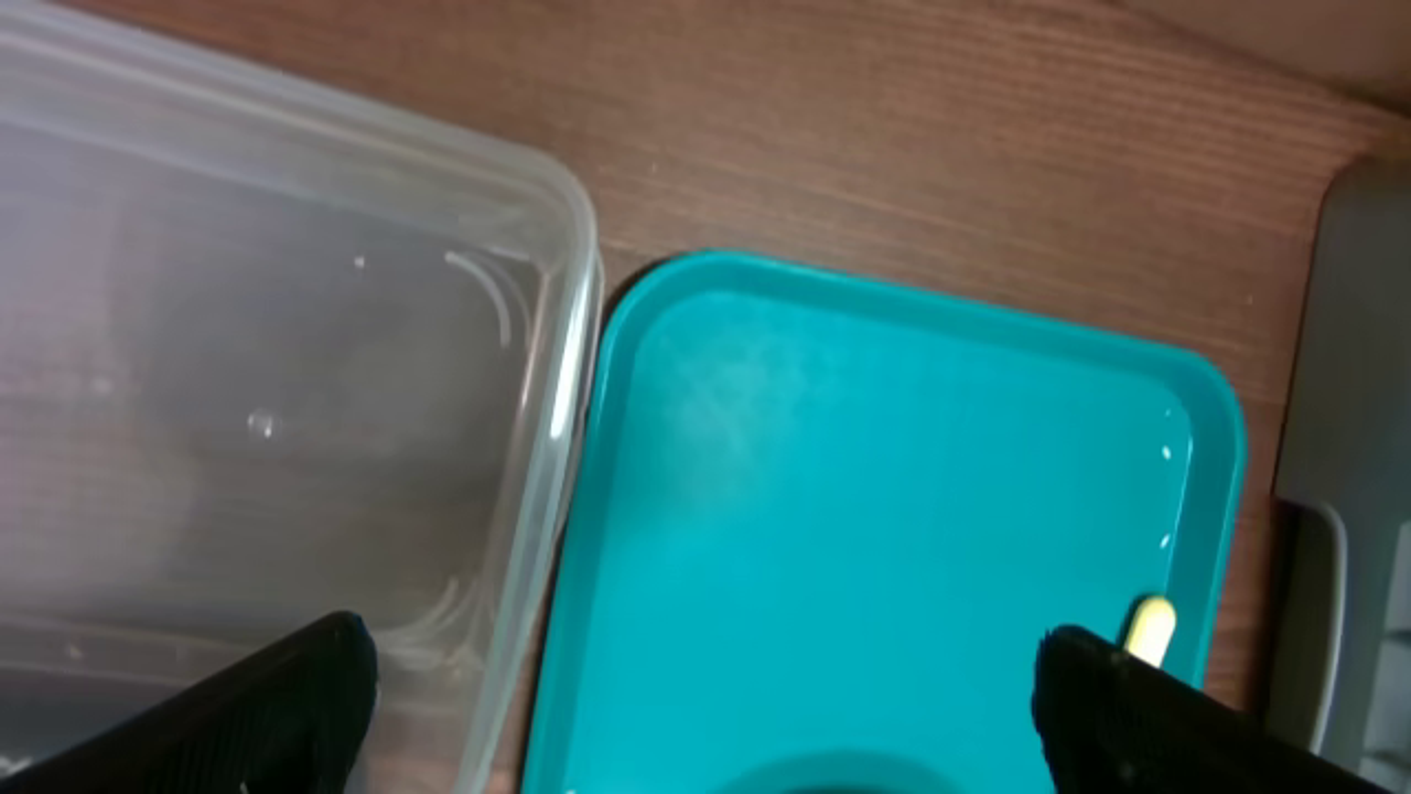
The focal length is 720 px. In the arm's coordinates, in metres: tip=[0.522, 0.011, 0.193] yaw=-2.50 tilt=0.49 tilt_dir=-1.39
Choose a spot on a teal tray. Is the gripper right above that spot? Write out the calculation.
Teal tray: at (905, 475)
Where the gripper would land: (593, 474)
Gap right in the picture ≈ 0.134 m
Gap up in the picture ≈ -0.003 m
Picture right, in the arm's axes = (cos(yaw), sin(yaw)) = (cos(-2.50), sin(-2.50)) = (-0.801, -0.598)
Picture up, in the arm's axes = (-sin(yaw), cos(yaw)) = (0.598, -0.801)
Move = gap right * picture right + gap up * picture up = 0.134 * (-0.801, -0.598) + (-0.003) * (0.598, -0.801) = (-0.109, -0.078) m
New position = tip + move = (0.522, 0.011) + (-0.109, -0.078) = (0.413, -0.067) m
Length of the move = sqrt((-0.109)^2 + (-0.078)^2) = 0.134 m
Lined up (within 0.02 m)? 0.134 >= 0.02, so no
